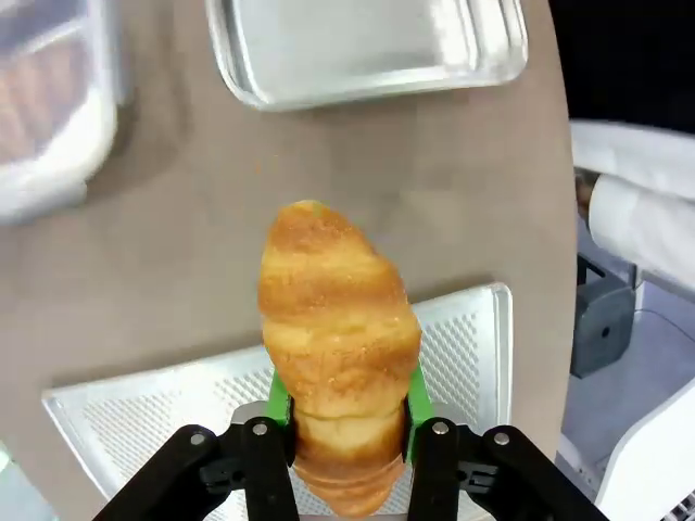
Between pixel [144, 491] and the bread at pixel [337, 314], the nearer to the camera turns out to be pixel [144, 491].
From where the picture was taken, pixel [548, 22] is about 9.8 inches away.
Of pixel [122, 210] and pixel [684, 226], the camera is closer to pixel [122, 210].
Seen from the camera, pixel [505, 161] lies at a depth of 11.0 inches.
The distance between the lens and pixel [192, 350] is 10.8 inches.
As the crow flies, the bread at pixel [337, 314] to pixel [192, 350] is 8.1 inches.
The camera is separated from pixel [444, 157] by 10.6 inches.
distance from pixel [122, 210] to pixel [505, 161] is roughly 11.1 inches
